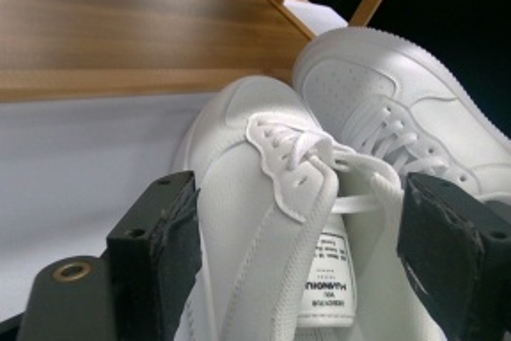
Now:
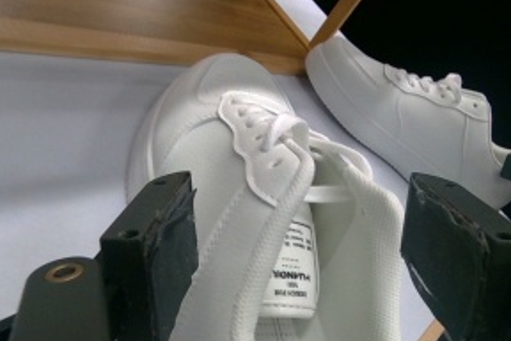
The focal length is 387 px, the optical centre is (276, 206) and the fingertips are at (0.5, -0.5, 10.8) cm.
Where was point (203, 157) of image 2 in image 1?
[234, 180]
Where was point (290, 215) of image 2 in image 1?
[318, 229]
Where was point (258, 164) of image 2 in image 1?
[284, 183]
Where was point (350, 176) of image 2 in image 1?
[377, 185]
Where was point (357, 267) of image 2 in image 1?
[391, 273]
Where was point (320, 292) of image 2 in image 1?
[358, 300]
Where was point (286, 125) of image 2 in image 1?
[309, 142]
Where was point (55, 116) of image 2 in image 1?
[98, 154]
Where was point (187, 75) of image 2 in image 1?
[215, 101]
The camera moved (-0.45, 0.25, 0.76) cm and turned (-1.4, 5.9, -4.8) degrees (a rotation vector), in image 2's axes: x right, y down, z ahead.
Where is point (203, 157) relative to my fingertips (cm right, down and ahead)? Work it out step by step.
Same point in image 1: (234, 180)
Lens distortion: small
Corrected for the turn = (234, 180) rotated by (1.4, -5.9, 4.8) degrees = (196, 165)
Shift in y = 165 − 157 = 8 px, too small to triangulate
Estimated depth ≈ 18.2 cm
Right of the camera = (x − centre x) × depth ÷ focal length = (203 − 276) × 18.2 ÷ 387 = -3.4 cm
Down from the camera = (y − centre y) × depth ÷ focal length = (157 − 206) × 18.2 ÷ 387 = -2.3 cm
From the fingertips = (right, down, depth) − fingertips = (-3.4, -2.3, 18.2) − (0.5, -0.5, 10.8) = (-3.9, -1.8, 7.4) cm
Would closing now pinch that exact spot? no
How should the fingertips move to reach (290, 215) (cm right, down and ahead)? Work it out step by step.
Same point in image 1: (318, 229)
Lens distortion: small
Corrected for the turn = (318, 229) rotated by (1.4, -5.9, 4.8) degrees = (276, 221)
Shift in x = 276 − 290 = -14 px
Pixels from centre = 276 − 276 = 0 px
Depth = (focal length × move right − pixels from centre × move ahead) ÷ shift = (387 × (-0.45) − 0 × 0.76) ÷ (-14) = (-174.15 − 0) ÷ (-14) = -174.15 ÷ (-14) = 12.4 cm
Right of the camera = (x − centre x) × depth ÷ focal length = (290 − 276) × 12.4 ÷ 387 = 0.4 cm
Down from the camera = (y − centre y) × depth ÷ focal length = (215 − 206) × 12.4 ÷ 387 = 0.3 cm
From the fingertips = (right, down, depth) − fingertips = (0.4, 0.3, 12.4) − (0.5, -0.5, 10.8) = (-0.1, 0.8, 1.6) cm
Would closing now pinch that exact spot? maybe
